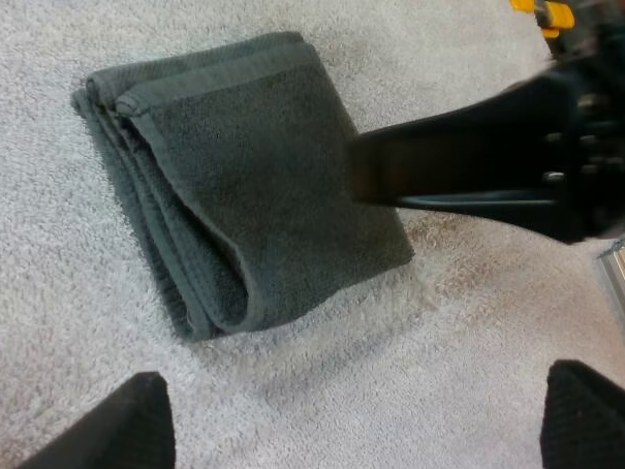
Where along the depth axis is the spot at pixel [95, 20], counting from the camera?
30.8 cm, roughly.

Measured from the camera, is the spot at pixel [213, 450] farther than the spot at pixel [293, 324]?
no

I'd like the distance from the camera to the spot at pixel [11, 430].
Approximately 23.3 cm.

